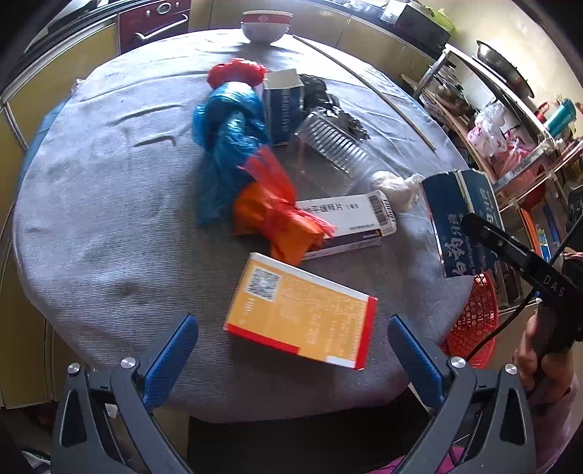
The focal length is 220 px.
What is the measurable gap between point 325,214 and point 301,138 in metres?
0.071

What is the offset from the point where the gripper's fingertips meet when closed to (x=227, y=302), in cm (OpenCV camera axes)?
(-4.6, 0.2, 2.5)

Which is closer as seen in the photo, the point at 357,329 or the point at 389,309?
the point at 357,329

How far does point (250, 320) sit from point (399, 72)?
181.3 cm

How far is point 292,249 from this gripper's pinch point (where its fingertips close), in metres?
0.039

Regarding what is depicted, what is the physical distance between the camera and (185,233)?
0.165 metres

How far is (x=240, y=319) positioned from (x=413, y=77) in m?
1.821

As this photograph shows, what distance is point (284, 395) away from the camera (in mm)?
139

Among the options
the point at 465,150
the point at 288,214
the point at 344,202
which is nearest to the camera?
the point at 288,214

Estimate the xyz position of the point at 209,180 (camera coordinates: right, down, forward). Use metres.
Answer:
(-0.064, -0.055, 0.160)

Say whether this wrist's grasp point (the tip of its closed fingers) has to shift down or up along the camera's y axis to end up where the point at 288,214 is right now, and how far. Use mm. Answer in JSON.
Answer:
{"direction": "up", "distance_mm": 59}

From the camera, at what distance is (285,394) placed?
140 millimetres

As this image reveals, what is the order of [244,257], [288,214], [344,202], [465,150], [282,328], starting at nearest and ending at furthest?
[282,328], [288,214], [244,257], [344,202], [465,150]

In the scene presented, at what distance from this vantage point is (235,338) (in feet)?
0.481

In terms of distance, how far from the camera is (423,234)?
23.8 centimetres

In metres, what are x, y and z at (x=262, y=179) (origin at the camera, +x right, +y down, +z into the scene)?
(-0.018, -0.046, 0.138)

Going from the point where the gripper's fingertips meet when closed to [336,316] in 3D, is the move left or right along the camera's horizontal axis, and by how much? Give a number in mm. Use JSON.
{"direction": "right", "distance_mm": 26}

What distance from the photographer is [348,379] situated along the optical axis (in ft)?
0.509

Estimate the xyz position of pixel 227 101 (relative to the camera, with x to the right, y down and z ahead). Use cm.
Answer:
(-5.3, -12.4, 15.2)

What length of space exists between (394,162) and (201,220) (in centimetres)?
26.6

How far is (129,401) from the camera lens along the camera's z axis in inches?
1.67

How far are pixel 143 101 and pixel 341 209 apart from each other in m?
0.307

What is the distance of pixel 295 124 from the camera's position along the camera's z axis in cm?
20.7

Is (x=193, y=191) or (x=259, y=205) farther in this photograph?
(x=193, y=191)

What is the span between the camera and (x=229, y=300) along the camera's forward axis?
0.156 meters

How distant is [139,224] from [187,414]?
15.5 cm
